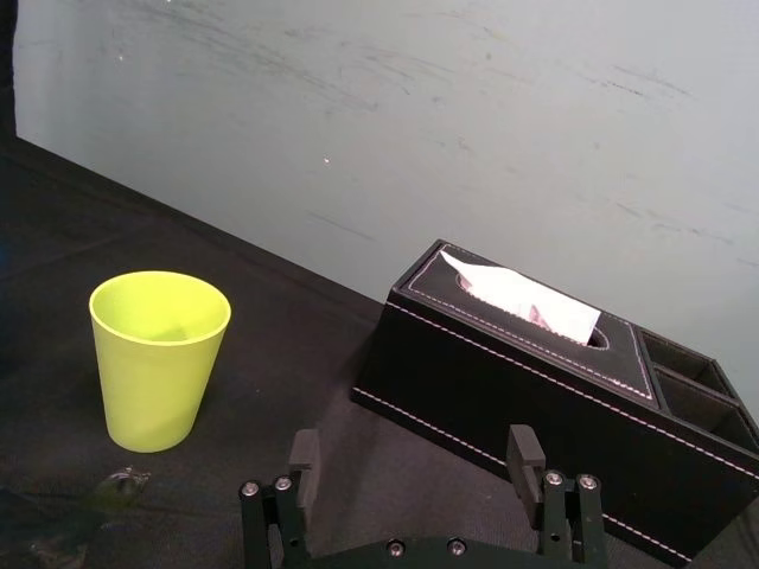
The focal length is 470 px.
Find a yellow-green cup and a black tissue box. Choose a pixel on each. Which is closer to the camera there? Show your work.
Yellow-green cup: at (161, 355), depth ≈ 20.7 cm
Black tissue box: at (533, 391), depth ≈ 28.5 cm
Comparison: 20.7 < 28.5
Closer: yellow-green cup
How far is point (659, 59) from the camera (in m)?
0.54
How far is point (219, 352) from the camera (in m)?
0.34
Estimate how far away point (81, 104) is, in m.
0.83
